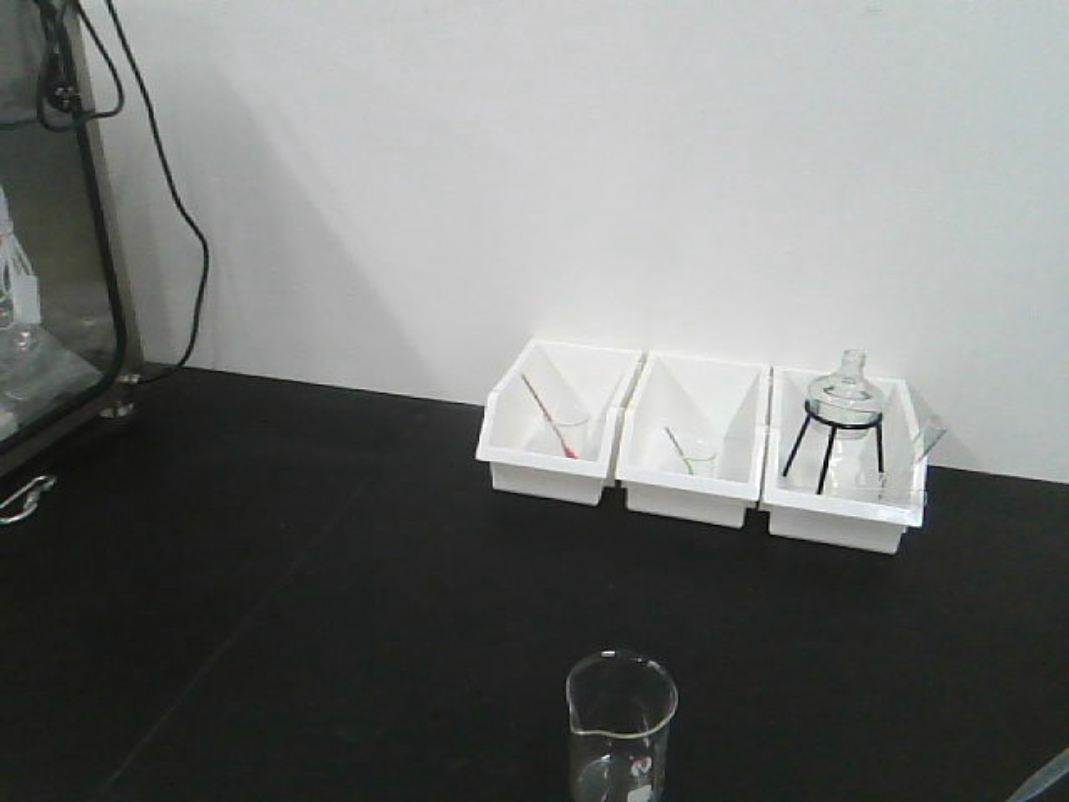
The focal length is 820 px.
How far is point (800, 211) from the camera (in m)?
0.989
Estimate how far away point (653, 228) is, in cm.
104.0
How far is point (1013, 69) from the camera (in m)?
0.853
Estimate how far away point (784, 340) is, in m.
1.052
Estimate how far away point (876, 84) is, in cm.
91.2
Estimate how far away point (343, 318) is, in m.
1.233
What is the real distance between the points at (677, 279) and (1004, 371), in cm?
40.5
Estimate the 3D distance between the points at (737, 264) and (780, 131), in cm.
16.4
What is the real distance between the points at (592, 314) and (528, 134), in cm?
24.9
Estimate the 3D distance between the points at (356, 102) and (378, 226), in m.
0.165
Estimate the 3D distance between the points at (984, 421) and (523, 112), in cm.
68.8
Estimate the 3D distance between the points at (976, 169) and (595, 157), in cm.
43.4
